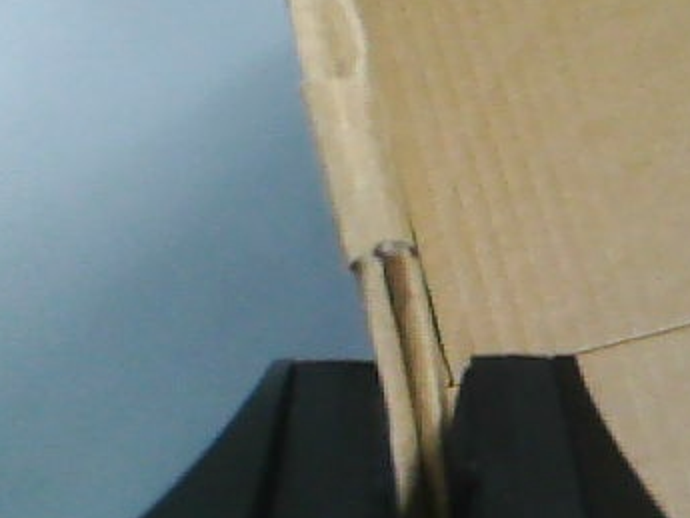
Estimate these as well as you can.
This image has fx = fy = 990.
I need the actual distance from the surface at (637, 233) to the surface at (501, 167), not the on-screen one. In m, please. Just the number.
0.047

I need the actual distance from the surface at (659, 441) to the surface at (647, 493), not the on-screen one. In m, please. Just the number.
0.210

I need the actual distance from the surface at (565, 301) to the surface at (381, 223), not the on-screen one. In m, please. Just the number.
0.210

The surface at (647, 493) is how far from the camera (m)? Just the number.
0.087

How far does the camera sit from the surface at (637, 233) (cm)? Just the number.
30.2

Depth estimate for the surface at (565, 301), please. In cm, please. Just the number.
29.8

